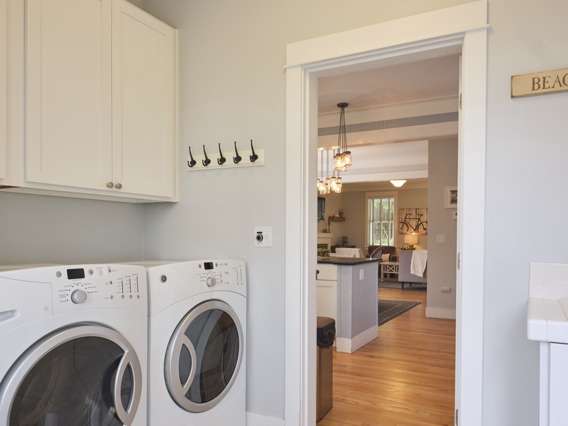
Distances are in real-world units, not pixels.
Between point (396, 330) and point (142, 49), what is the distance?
13.1 ft

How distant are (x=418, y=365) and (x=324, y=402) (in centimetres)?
131

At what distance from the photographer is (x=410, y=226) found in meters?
12.1

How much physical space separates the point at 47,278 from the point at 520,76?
1964 mm

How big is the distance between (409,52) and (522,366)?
1497 millimetres

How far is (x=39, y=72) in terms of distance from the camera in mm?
2059

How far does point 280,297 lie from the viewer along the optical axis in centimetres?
246

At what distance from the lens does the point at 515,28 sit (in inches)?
77.0

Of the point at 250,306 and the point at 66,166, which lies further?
the point at 250,306

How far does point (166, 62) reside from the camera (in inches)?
108

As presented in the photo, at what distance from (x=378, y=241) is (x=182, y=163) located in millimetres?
10481

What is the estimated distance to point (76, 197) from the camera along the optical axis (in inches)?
99.7

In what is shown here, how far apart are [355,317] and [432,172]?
2.66 m

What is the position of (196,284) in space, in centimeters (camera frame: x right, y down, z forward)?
(-40, 34, 217)

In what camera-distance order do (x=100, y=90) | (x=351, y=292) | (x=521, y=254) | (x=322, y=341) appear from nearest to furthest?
(x=521, y=254) → (x=100, y=90) → (x=322, y=341) → (x=351, y=292)

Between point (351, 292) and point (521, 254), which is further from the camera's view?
point (351, 292)

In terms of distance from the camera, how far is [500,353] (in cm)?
191

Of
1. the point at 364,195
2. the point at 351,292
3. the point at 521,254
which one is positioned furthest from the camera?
the point at 364,195

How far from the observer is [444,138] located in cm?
593

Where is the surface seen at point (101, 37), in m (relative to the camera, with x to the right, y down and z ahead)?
(-0.87, -0.84, 2.34)

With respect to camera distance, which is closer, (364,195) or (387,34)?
(387,34)

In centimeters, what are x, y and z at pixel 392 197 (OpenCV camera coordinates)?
(296, -41, 1252)

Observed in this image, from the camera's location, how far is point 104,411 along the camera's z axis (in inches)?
67.6
